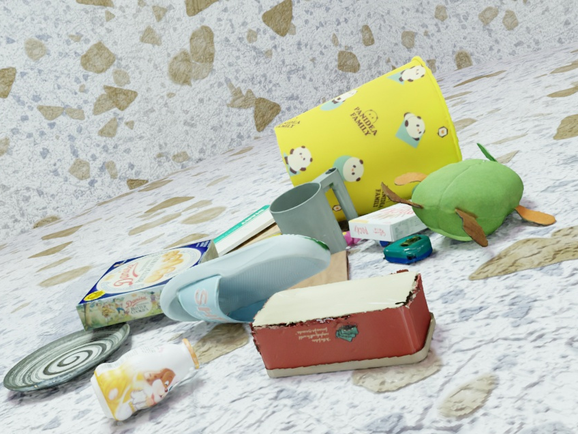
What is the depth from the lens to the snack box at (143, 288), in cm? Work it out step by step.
Opposite edges: (90, 288), (217, 256)
True span parallel to the image plane ≈ 20.1 cm
Apparent span = sqrt((217 - 90)^2 + (288 - 256)^2) = 131 px
Focal length ≈ 630 px
Distance from the camera = focal length * true span / apparent span = 630 * 20.1 / 131 = 96.7 cm
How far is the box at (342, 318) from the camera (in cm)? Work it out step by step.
Opposite edges: (254, 342), (431, 313)
True span parallel to the image plane ≈ 17.9 cm
Apparent span = sqrt((431 - 254)^2 + (342 - 313)^2) = 179 px
Distance from the camera = focal length * true span / apparent span = 630 * 17.9 / 179 = 63.0 cm
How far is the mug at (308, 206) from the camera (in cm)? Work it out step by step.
Opposite edges: (282, 233), (351, 198)
True span parallel to the image plane ≈ 11.3 cm
Apparent span = sqrt((351 - 282)^2 + (233 - 198)^2) = 77 px
Distance from the camera = focal length * true span / apparent span = 630 * 11.3 / 77 = 92.5 cm
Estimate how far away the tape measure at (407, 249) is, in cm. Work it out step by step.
Opposite edges: (385, 258), (431, 242)
True span parallel to the image plane ≈ 6.4 cm
Apparent span = sqrt((431 - 385)^2 + (258 - 242)^2) = 49 px
Distance from the camera = focal length * true span / apparent span = 630 * 6.4 / 49 = 82.3 cm
